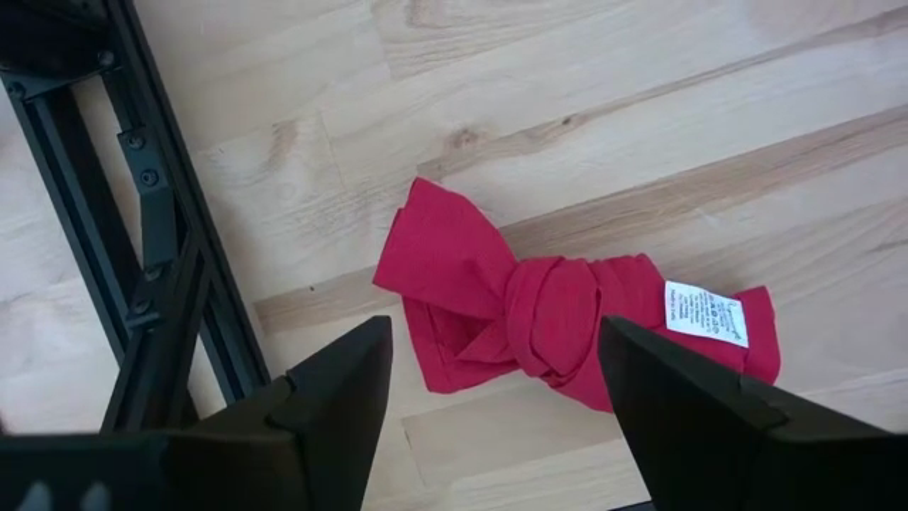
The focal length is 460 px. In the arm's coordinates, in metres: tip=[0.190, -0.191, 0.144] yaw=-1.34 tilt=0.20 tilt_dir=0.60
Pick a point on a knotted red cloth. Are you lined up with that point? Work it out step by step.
Knotted red cloth: pixel (569, 312)
Where the gripper would land: (497, 260)
Error right in the picture ≈ 0.033 m
Error up in the picture ≈ -0.024 m
Picture right, in the arm's axes = (cos(yaw), sin(yaw)) = (cos(-1.34), sin(-1.34)) = (0.229, -0.973)
Picture up, in the arm's axes = (-sin(yaw), cos(yaw)) = (0.973, 0.229)
Move = error right × picture right + error up × picture up = 0.033 × (0.229, -0.973) + (-0.024) × (0.973, 0.229) = (-0.016, -0.038) m
Goal = tip + move = (0.190, -0.191) + (-0.016, -0.038) = (0.174, -0.229) m
Length of the move = √((-0.016)² + (-0.038)²) = 0.041 m
Lined up (within 0.02 m)? 0.041 ≥ 0.02, so no
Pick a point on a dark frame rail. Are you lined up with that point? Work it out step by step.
Dark frame rail: pixel (156, 243)
Where the gripper would land: (497, 260)
Error right in the picture ≈ -0.177 m
Error up in the picture ≈ 0.008 m
Picture right, in the arm's axes = (cos(yaw), sin(yaw)) = (cos(-1.34), sin(-1.34)) = (0.229, -0.973)
Picture up, in the arm's axes = (-sin(yaw), cos(yaw)) = (0.973, 0.229)
Move = error right × picture right + error up × picture up = -0.177 × (0.229, -0.973) + 0.008 × (0.973, 0.229) = (-0.033, 0.174) m
Goal = tip + move = (0.190, -0.191) + (-0.033, 0.174) = (0.157, -0.017) m
Length of the move = √((-0.033)² + 0.174²) = 0.177 m
Lined up (within 0.02 m)? 0.177 ≥ 0.02, so no
